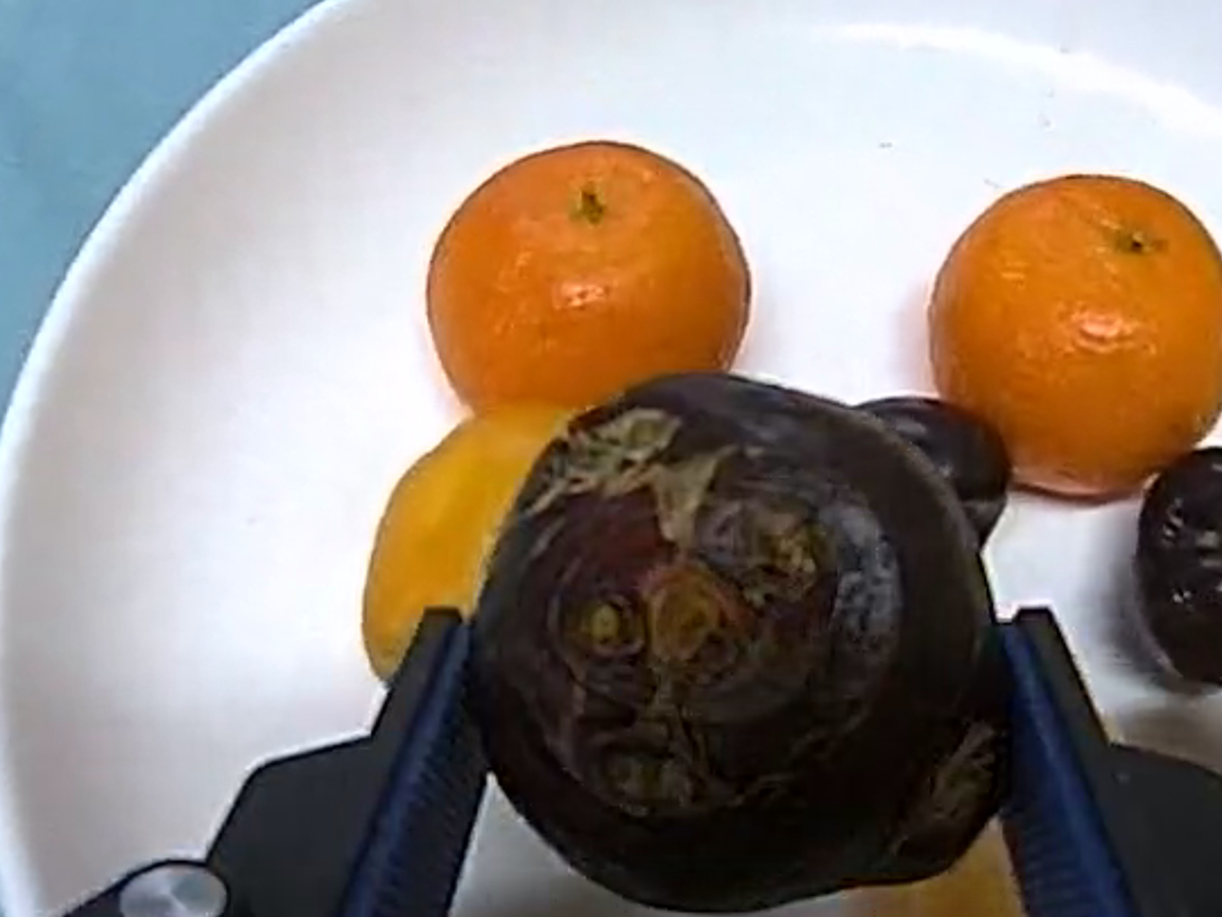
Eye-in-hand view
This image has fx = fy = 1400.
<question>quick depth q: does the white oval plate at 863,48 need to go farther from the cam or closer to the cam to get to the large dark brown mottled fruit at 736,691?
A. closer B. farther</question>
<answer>A</answer>
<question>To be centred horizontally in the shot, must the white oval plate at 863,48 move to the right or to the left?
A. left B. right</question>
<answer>A</answer>
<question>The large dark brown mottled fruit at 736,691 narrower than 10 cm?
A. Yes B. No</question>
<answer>A</answer>
